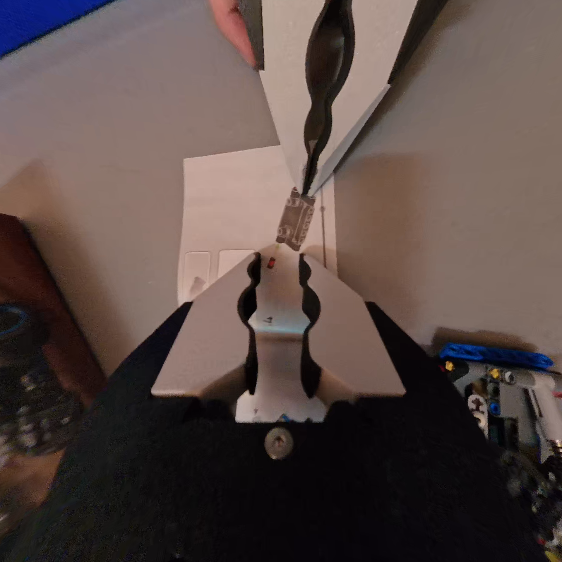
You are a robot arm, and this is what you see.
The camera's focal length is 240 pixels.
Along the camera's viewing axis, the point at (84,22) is 7 in out.
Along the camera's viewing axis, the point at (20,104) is 7 in out.
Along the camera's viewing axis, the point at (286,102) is 4 in out.
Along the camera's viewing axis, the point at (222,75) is 6 in out.
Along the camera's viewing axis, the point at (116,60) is 7 in out.
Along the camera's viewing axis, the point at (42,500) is 5 in out.
